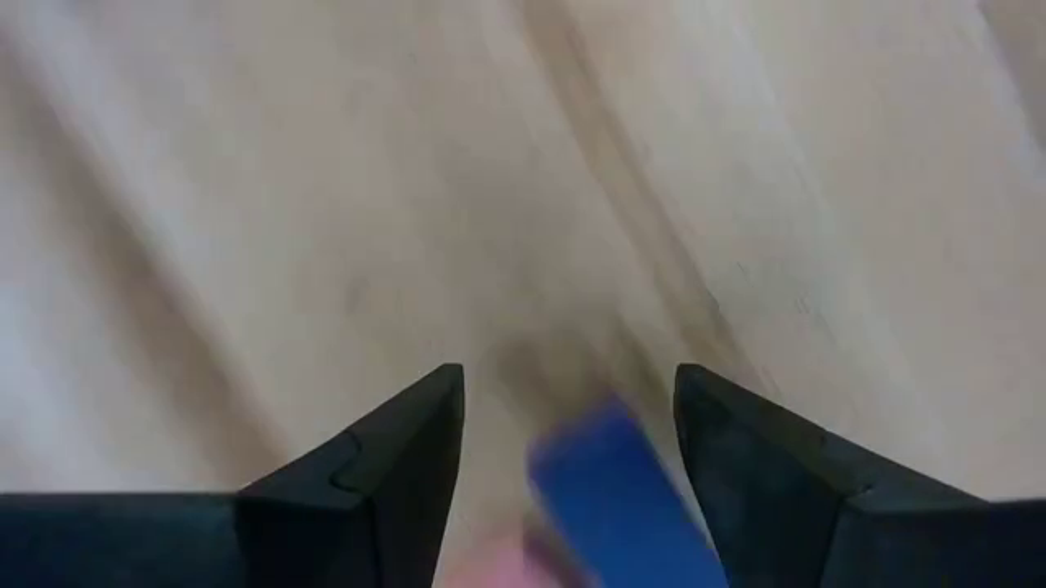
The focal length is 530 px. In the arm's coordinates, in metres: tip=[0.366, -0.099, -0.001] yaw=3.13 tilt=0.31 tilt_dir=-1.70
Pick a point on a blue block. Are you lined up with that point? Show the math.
Blue block: pixel (613, 500)
Spot straight below the gripper: (569, 381)
Error right in the image ≈ 0.009 m
Error up in the image ≈ -0.027 m
Image right, in the arm's axes = (cos(yaw), sin(yaw)) = (cos(3.13), sin(3.13)) = (-1.000, 0.012)
Image up, in the arm's axes = (-sin(yaw), cos(yaw)) = (-0.012, -1.000)
Move = error right · image right + error up · image up = 0.009 · (-1.000, 0.012) + (-0.027) · (-0.012, -1.000) = (-0.009, 0.027) m
Target = tip + move = (0.366, -0.099) + (-0.009, 0.027) = (0.357, -0.072) m
Distance to move = √((-0.009)² + 0.027²) = 0.028 m
Lined up (within 0.02 m)? 0.028 ≥ 0.02, so no
